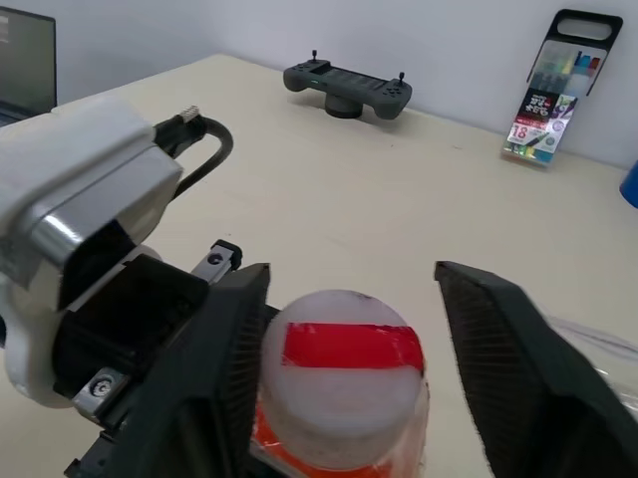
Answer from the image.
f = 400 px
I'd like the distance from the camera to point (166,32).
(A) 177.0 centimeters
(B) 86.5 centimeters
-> (B) 86.5 centimeters
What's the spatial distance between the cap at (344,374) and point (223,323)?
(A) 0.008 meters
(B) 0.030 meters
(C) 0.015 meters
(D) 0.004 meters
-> (B) 0.030 meters
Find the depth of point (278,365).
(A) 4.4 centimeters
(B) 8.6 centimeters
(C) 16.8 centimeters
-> (B) 8.6 centimeters
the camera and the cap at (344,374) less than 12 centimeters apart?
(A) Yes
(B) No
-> (A) Yes
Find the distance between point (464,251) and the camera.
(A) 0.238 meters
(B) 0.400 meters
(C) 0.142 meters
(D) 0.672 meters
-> (B) 0.400 meters
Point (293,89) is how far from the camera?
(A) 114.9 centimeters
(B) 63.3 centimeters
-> (B) 63.3 centimeters
